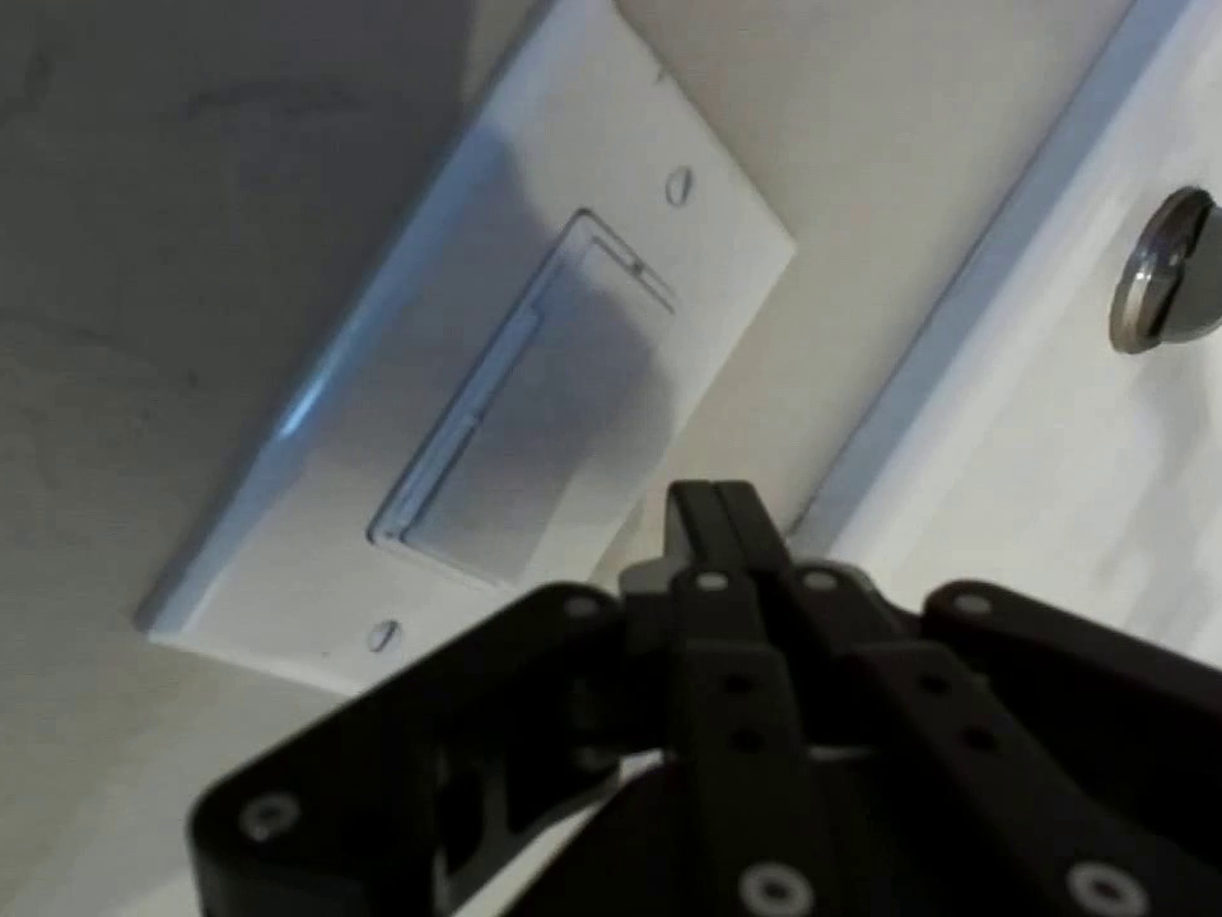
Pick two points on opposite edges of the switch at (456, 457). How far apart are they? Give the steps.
True span ~ 12.2 cm
Opposite edges: (307, 683), (690, 106)
Span in the image = sqrt((690 - 307)**2 + (683 - 106)**2) = 693 px
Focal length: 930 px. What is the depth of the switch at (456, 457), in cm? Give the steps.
Depth = focal length * true span / span in the image = 930 * 12.2 / 693 = 16.4 cm
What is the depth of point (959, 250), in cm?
24.5
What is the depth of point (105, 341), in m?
0.125
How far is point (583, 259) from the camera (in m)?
0.161
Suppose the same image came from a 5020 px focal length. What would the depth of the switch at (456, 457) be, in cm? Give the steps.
Depth = focal length * true span / span in the image = 5020 * 12.2 / 693 = 88.4 cm
